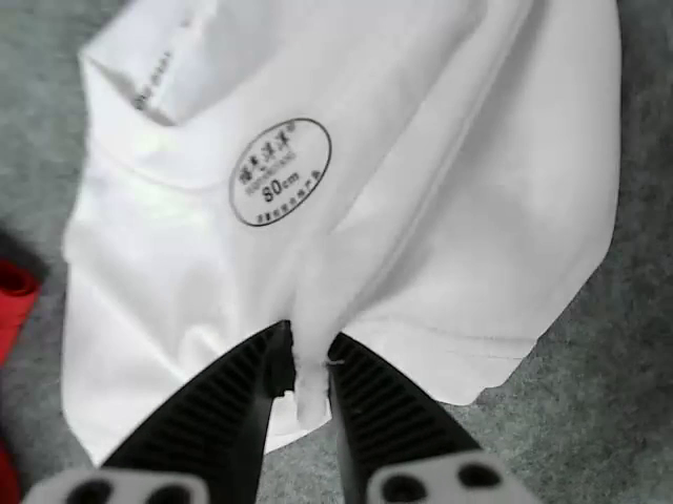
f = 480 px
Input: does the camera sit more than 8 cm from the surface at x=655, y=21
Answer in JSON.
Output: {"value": true}
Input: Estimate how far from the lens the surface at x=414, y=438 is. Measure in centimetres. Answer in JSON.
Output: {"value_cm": 8.6}
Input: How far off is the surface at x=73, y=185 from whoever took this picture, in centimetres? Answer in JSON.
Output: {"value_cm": 16.9}
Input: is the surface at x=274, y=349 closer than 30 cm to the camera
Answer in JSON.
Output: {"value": true}
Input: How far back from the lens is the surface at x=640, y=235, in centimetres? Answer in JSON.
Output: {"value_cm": 16.5}
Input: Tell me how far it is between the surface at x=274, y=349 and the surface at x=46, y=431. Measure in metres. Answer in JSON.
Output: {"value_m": 0.163}
